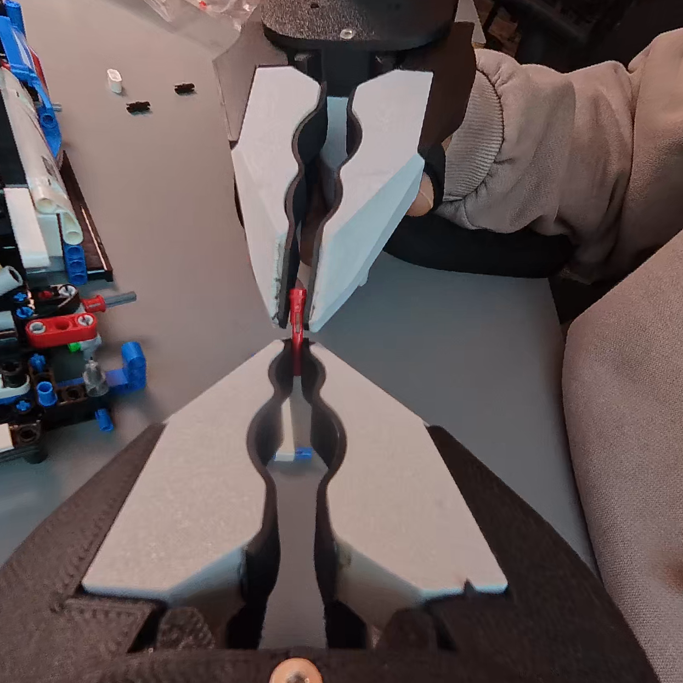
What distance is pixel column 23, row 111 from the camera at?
19.4 cm.
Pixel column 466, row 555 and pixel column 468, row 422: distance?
17.6 cm.
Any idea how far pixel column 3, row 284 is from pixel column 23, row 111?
9.7 cm.
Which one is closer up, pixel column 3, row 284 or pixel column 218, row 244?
Pixel column 3, row 284.
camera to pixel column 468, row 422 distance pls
23.8 cm.
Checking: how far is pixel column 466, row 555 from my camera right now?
6.8 cm.
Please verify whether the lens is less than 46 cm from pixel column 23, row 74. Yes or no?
Yes.
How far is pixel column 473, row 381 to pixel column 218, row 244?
16.5 cm.
